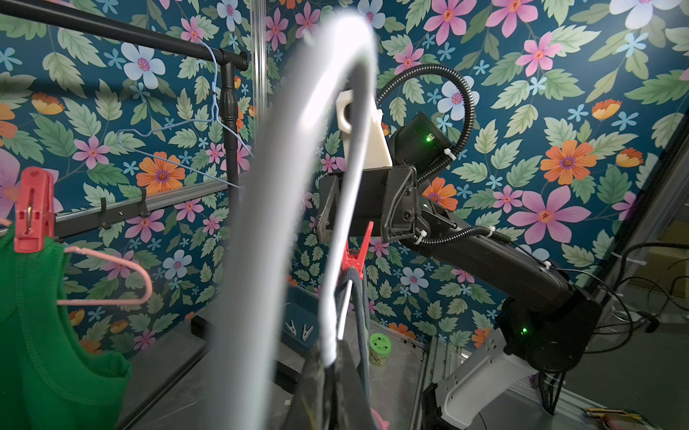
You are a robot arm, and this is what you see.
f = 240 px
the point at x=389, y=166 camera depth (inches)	10.0
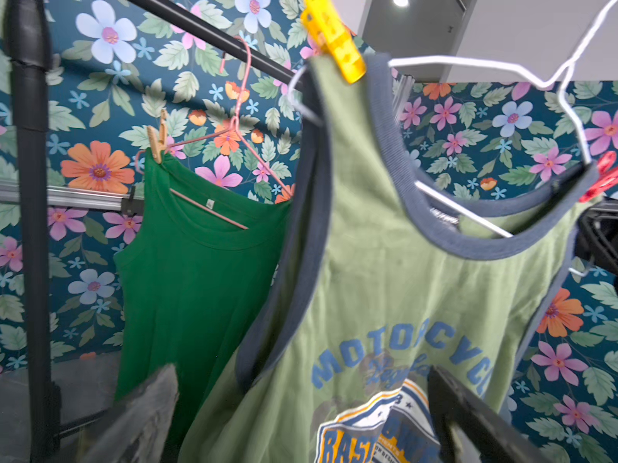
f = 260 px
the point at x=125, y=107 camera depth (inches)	20.4
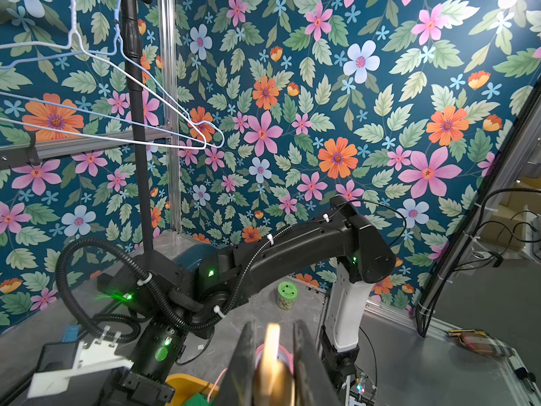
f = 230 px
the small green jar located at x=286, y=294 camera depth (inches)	28.4
